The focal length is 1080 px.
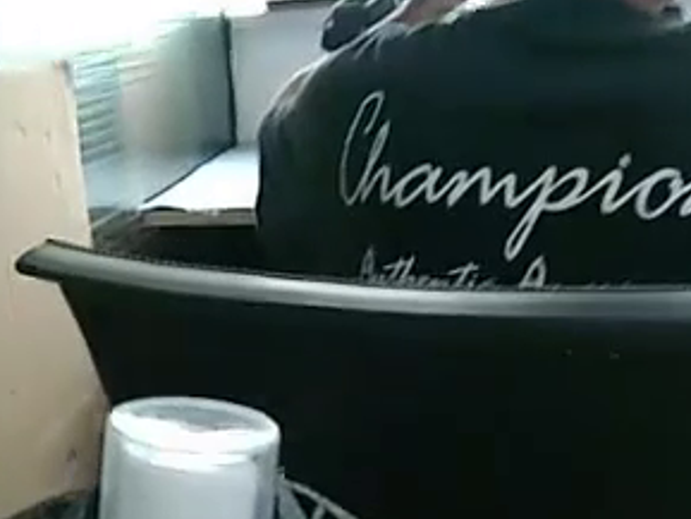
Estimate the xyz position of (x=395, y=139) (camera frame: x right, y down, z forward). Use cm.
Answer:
(3.5, -8.4, 78.8)

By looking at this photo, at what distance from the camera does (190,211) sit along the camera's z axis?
175.1 cm

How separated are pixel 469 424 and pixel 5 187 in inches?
37.11

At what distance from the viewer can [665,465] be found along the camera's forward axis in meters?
0.563

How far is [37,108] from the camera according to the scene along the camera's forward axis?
1.430 meters

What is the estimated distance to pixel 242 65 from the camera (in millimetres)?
2228

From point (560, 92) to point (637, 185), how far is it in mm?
81

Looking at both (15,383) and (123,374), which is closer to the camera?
(123,374)

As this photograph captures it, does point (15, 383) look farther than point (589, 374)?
Yes

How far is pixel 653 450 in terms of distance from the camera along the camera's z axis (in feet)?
1.833

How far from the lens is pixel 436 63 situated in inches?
31.08

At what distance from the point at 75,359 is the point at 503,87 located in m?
0.922

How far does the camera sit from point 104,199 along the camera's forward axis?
1690 mm

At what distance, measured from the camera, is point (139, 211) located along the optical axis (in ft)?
5.950

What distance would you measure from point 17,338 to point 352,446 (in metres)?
0.880

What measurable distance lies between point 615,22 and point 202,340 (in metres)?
0.372

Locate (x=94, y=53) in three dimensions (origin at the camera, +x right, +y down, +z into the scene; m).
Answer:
(-0.388, -0.318, 1.669)

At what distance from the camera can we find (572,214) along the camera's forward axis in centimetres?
75.8

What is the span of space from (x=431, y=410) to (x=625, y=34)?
0.333 m

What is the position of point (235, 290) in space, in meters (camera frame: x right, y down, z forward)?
(-0.056, 0.015, 0.545)
